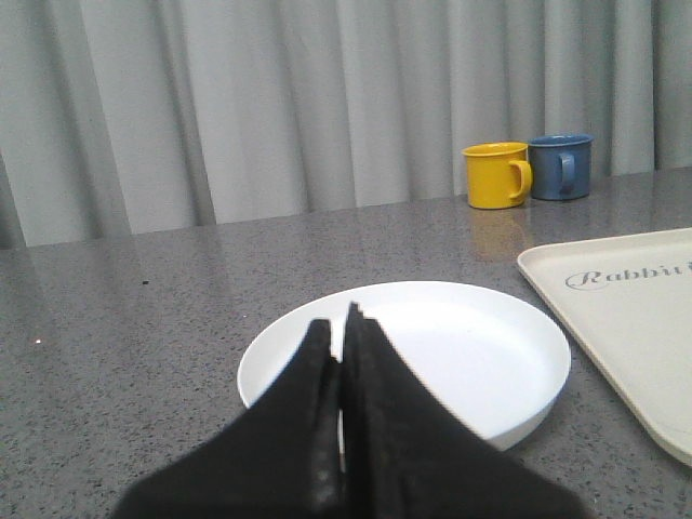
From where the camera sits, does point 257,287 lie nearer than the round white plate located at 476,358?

nope

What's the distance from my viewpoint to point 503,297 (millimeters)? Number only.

352

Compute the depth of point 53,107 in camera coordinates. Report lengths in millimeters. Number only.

680

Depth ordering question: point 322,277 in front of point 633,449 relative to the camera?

nope

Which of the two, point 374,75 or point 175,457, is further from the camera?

point 374,75

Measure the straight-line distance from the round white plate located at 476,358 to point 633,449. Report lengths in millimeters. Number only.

102

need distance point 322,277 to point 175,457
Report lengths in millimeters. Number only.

239

